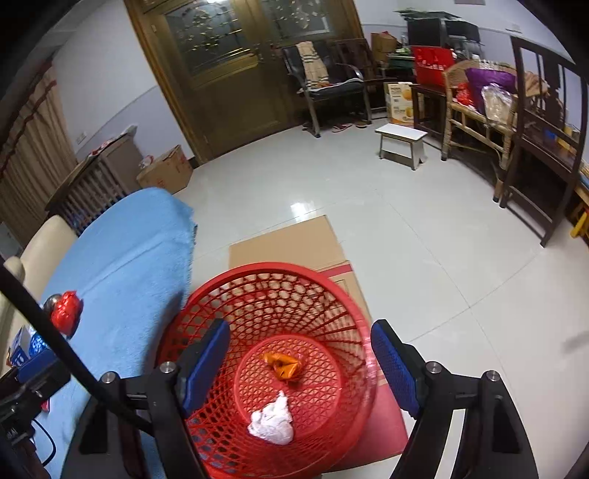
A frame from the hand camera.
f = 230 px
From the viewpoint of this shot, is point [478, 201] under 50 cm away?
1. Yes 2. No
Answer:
2
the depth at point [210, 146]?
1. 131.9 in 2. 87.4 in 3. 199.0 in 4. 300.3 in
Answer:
2
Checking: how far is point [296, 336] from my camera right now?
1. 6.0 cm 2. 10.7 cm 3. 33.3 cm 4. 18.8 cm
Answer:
3
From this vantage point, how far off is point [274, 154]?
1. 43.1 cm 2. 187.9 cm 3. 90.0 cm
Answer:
2
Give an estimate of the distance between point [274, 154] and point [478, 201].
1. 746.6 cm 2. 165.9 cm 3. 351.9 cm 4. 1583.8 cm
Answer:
2
